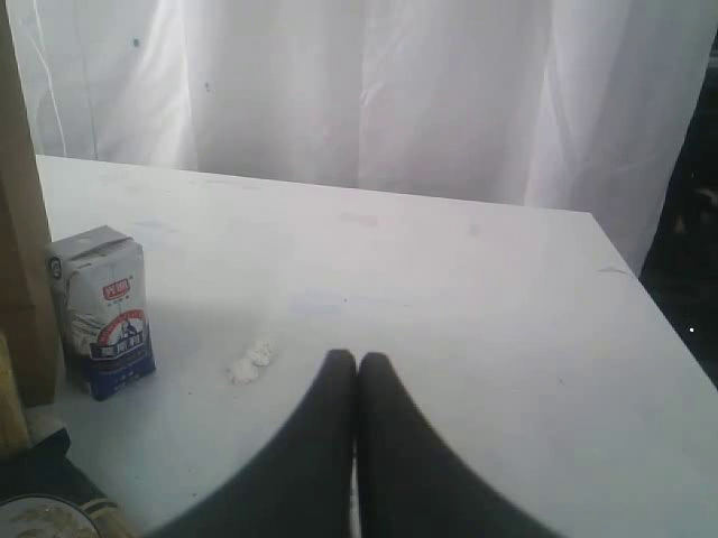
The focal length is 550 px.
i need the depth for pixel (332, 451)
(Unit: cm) Estimated at 7.7 cm.
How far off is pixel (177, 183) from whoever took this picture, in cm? Roughly 72.9 cm from the viewpoint.
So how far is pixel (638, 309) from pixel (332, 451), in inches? Looks like 19.2 in.
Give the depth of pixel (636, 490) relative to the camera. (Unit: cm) Approximately 32.0 cm.
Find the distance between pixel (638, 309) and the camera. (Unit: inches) Looks like 19.4 in.
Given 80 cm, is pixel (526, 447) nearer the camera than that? Yes.
